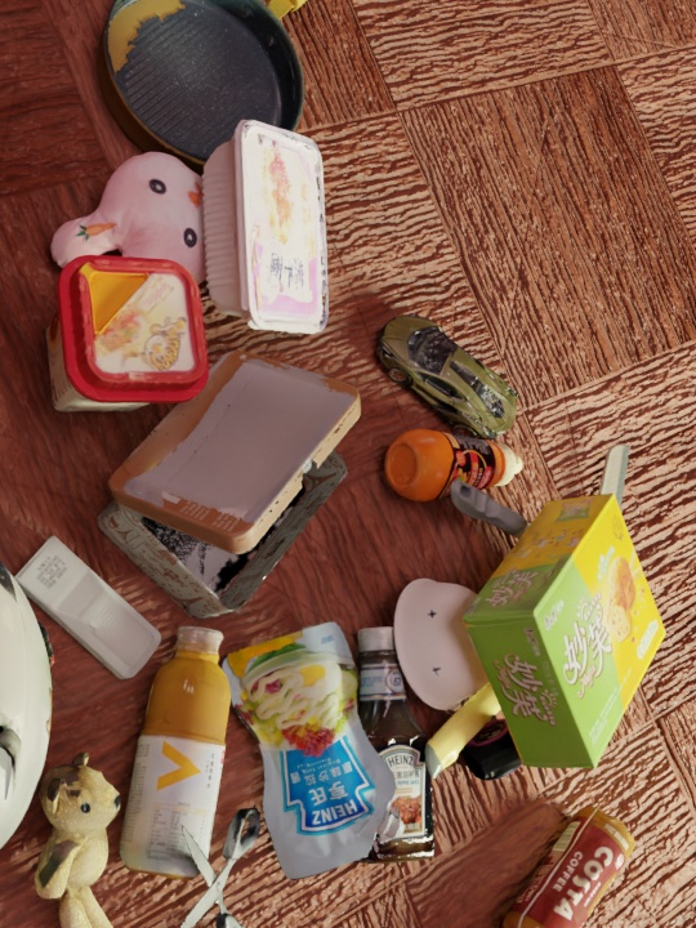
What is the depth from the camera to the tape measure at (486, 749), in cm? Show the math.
Opposite edges: (462, 763), (512, 738)
Real size across the line of sight: about 4.9 cm
Apparent size = sqrt((512 - 462)^2 + (763 - 738)^2) = 56 px
Focal length: about 1180 px
Distance = focal length * real size / apparent size = 1180 * 4.9 / 56 = 103.2 cm
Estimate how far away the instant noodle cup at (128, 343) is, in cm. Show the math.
Opposite edges: (47, 337), (205, 337)
Real size across the line of sight: about 12.5 cm
Apparent size = 205 - 47 = 158 px
Distance = focal length * real size / apparent size = 1180 * 12.5 / 158 = 93.4 cm
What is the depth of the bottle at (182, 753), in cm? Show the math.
Opposite edges: (200, 626), (158, 875)
Real size across the line of sight: about 19.6 cm
Apparent size = sqrt((200 - 158)^2 + (875 - 626)^2) = 253 px
Distance = focal length * real size / apparent size = 1180 * 19.6 / 253 = 91.4 cm
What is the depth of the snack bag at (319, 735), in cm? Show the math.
Opposite edges: (275, 639), (350, 864)
Real size across the line of sight: about 19.4 cm
Apparent size = sqrt((350 - 275)^2 + (864 - 639)^2) = 237 px
Distance = focal length * real size / apparent size = 1180 * 19.4 / 237 = 96.6 cm
